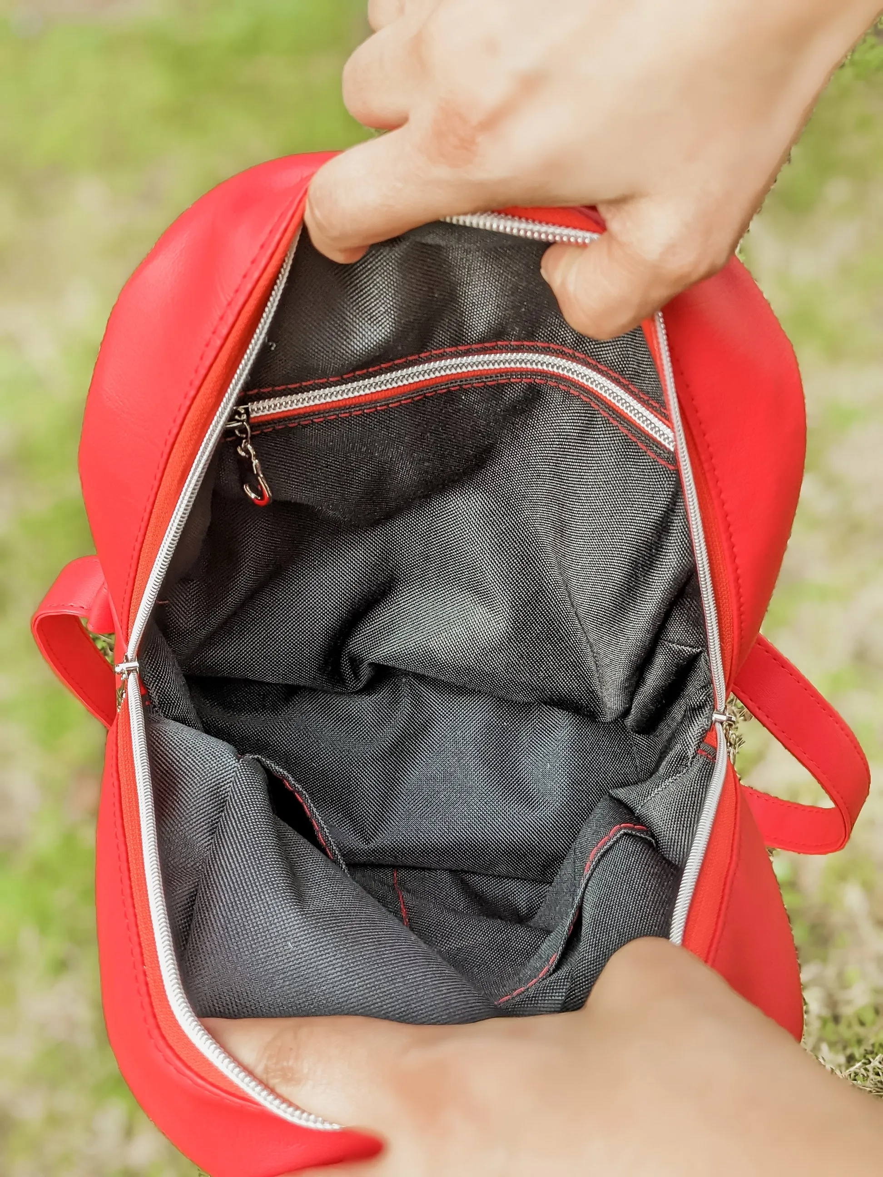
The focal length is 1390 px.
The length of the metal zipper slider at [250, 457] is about 3.6 cm.
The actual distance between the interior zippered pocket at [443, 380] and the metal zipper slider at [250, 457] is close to 7.2 cm.
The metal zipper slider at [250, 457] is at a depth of 48.3 cm.
